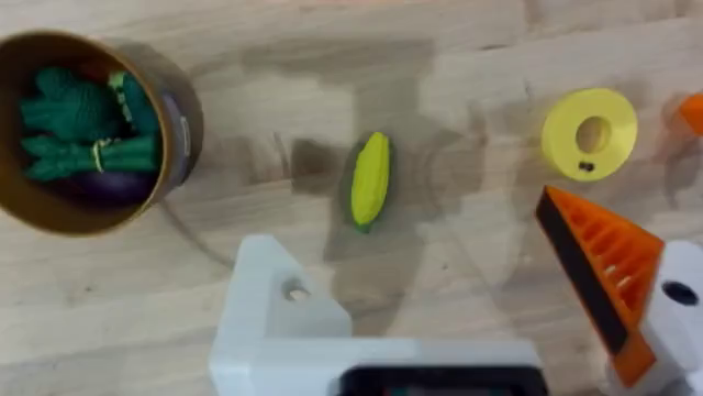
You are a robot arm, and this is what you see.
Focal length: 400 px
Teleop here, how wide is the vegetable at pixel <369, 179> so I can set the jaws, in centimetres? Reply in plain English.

Measured across, the vegetable at pixel <369, 179> comes to 3.5 centimetres.

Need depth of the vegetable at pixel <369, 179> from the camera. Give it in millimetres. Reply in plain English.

The vegetable at pixel <369, 179> lies at roughly 375 millimetres from the camera.

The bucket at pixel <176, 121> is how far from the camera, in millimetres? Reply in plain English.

The bucket at pixel <176, 121> appears at a camera distance of 320 millimetres.

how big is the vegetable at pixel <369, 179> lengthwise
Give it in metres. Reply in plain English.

Along its longest axis, the vegetable at pixel <369, 179> measures 0.100 metres.

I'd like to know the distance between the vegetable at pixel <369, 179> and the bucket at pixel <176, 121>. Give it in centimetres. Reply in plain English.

Measured point to point, the vegetable at pixel <369, 179> and the bucket at pixel <176, 121> are 17.2 centimetres apart.

